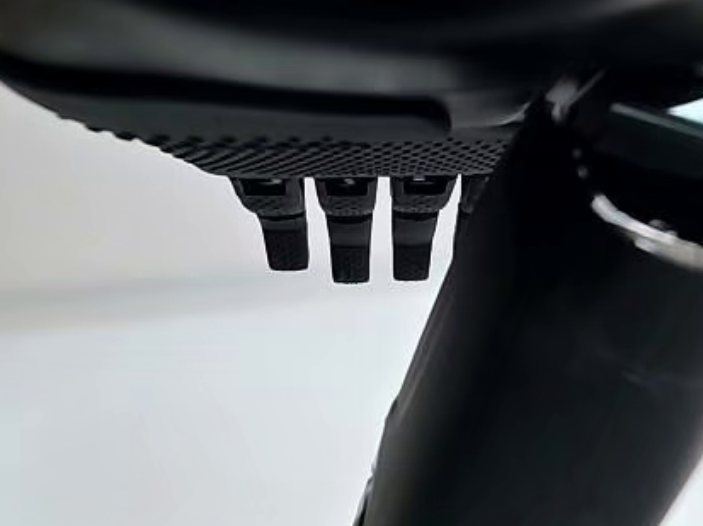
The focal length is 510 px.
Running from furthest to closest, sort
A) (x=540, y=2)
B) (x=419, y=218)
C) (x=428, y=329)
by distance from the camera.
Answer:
(x=419, y=218)
(x=428, y=329)
(x=540, y=2)

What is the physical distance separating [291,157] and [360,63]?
0.03 meters

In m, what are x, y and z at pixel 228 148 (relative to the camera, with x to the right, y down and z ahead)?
(-0.020, -0.018, 0.085)

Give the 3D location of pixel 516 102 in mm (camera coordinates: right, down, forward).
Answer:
(20, -19, 62)

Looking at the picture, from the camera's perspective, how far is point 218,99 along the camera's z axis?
0.213ft

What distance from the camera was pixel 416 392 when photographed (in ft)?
0.24

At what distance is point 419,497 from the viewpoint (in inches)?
2.66

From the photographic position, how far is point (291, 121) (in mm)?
69

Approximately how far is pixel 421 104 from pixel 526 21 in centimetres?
1.6

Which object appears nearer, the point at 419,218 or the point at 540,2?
the point at 540,2

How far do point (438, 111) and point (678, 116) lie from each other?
0.03 metres

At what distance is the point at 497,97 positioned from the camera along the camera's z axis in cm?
6.0

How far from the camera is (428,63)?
0.182ft

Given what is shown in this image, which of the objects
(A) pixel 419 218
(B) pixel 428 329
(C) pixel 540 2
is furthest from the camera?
(A) pixel 419 218

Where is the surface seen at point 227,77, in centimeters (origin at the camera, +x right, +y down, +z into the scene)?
(-1.4, -2.2, 6.1)

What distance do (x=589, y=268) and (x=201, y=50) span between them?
48 mm

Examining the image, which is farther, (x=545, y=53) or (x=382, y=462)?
(x=382, y=462)

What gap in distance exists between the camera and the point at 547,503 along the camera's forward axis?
6.2cm

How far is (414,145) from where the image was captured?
0.08 meters

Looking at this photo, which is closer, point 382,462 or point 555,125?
point 555,125

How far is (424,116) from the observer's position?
0.07 metres

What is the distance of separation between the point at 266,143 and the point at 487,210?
0.122ft
